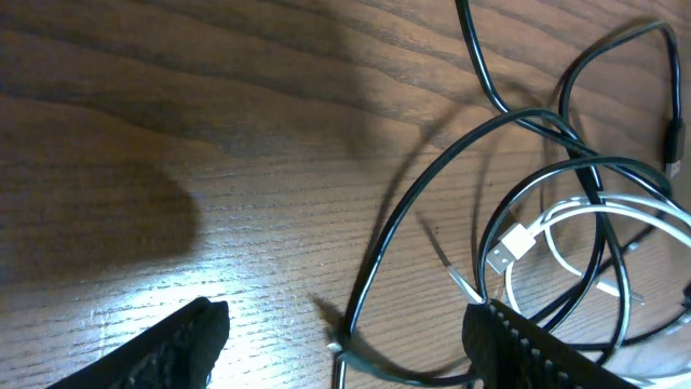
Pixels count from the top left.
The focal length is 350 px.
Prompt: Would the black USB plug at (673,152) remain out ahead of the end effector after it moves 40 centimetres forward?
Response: No.

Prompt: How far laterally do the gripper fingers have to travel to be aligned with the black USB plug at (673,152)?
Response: 9.8 inches right.

